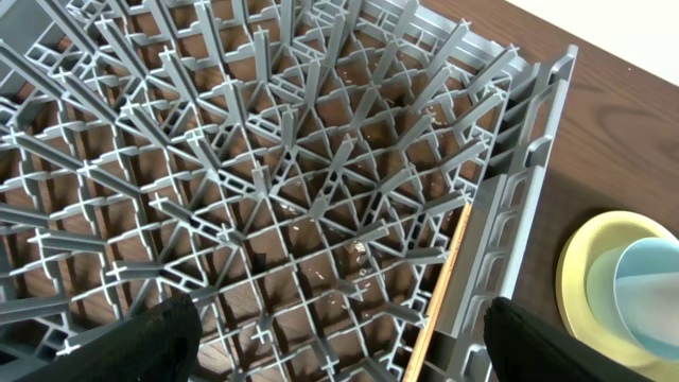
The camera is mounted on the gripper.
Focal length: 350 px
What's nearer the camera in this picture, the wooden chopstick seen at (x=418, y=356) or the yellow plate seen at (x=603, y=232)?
wooden chopstick
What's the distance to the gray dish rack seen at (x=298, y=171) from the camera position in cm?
33.8
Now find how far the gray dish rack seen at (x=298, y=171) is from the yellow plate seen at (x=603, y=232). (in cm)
34.9
